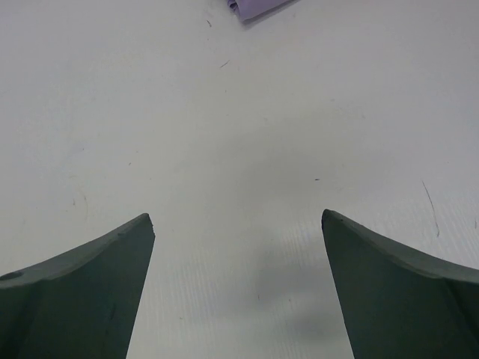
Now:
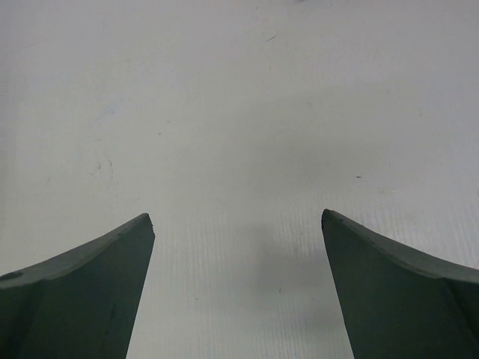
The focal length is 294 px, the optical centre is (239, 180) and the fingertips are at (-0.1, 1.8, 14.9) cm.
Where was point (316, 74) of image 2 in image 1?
[269, 93]
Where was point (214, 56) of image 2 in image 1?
[173, 86]
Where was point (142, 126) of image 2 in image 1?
[112, 158]
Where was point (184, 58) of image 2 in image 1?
[145, 91]
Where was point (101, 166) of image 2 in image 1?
[76, 202]
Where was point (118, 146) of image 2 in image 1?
[91, 180]
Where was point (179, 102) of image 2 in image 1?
[145, 132]
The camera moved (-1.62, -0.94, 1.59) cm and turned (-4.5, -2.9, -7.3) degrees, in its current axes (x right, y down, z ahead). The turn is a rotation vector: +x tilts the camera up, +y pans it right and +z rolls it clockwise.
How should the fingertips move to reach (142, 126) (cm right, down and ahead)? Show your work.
Match in image 1: (112, 158)
Lens distortion: small
Corrected for the turn = (112, 158) rotated by (4.5, 2.9, 7.3) degrees = (133, 120)
Parallax in x = 133 - 142 = -9 px, too small to triangulate
Estimated depth ≈ 34.6 cm
Right of the camera ≈ -11.5 cm
Down from the camera ≈ -6.5 cm
Offset = (right, down, depth) - fingertips = (-11.5, -6.5, 34.6) - (-0.1, 1.8, 14.9) = (-11.4, -8.3, 19.7) cm
Is that point where the fingertips would close? no
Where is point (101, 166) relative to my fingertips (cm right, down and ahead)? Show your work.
Match in image 1: (76, 202)
Lens distortion: small
Corrected for the turn = (76, 202) rotated by (4.5, 2.9, 7.3) degrees = (95, 159)
Parallax in y = 159 - 166 = -7 px, too small to triangulate
Estimated depth ≈ 35.0 cm
Right of the camera ≈ -16.6 cm
Down from the camera ≈ -1.7 cm
Offset = (right, down, depth) - fingertips = (-16.6, -1.7, 35.0) - (-0.1, 1.8, 14.9) = (-16.5, -3.5, 20.1) cm
Is that point where the fingertips would close? no
